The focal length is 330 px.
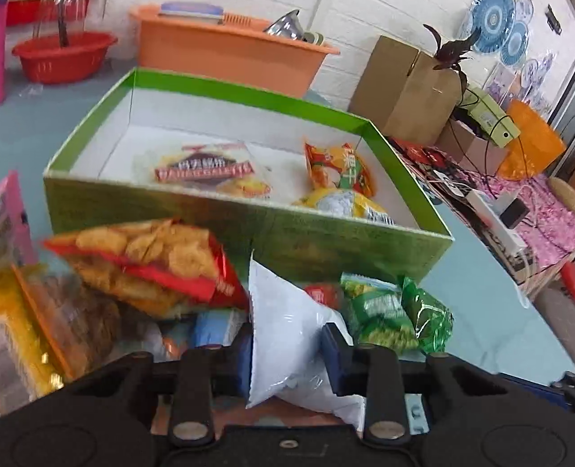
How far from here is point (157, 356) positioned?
0.154 meters

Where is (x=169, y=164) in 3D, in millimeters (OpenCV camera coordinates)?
(-91, -55, 244)

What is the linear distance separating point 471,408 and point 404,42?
979 millimetres

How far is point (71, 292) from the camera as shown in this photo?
0.408 ft

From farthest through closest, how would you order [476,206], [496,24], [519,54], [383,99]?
[519,54] > [496,24] > [383,99] > [476,206]

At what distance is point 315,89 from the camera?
31.43 inches

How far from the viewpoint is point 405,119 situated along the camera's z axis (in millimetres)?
793

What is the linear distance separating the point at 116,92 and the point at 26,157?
0.378ft

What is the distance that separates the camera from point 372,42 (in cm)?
75.6

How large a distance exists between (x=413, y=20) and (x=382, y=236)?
0.852 meters

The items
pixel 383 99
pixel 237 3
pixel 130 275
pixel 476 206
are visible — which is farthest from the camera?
pixel 383 99

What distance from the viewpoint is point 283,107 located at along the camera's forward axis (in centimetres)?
35.0

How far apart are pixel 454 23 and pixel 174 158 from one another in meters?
1.011

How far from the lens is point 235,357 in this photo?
0.327 feet

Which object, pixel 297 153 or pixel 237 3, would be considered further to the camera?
pixel 237 3

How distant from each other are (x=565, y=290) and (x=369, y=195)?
1.551 m

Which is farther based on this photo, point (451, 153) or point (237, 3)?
point (451, 153)

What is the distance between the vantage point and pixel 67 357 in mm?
106

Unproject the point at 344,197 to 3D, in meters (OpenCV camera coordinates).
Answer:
(0.042, -0.026, 0.240)

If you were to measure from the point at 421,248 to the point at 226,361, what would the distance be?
0.574 ft

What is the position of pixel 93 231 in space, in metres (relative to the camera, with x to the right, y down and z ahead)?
(-0.083, -0.002, 0.126)

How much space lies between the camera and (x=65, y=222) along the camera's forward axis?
0.168 m

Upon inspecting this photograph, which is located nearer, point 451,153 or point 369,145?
point 369,145
